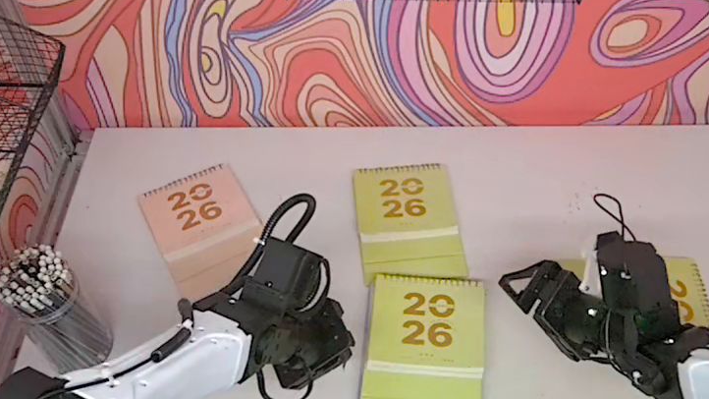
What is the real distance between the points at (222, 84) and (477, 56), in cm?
42.1
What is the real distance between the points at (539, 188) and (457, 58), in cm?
24.7
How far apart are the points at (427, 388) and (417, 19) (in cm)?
55.2
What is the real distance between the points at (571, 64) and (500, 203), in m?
0.257
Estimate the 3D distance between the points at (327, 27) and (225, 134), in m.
0.281
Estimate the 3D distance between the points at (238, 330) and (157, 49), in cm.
65.9
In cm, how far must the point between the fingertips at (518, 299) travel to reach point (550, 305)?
11.1
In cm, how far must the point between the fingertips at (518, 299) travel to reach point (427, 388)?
16.1
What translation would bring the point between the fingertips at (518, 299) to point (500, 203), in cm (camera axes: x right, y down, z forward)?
1.5, -12.1, 22.1
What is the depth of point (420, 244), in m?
1.085
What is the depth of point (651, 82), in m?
1.192
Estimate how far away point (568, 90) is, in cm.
120.4
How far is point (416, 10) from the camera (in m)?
1.093
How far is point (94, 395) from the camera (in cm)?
49.0
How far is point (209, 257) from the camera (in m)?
1.061
